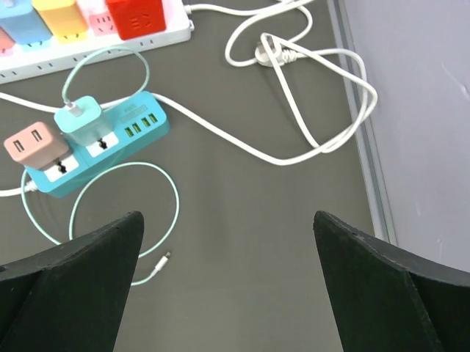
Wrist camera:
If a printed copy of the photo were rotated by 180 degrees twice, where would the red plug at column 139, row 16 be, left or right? left
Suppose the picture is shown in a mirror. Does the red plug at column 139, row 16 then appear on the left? no
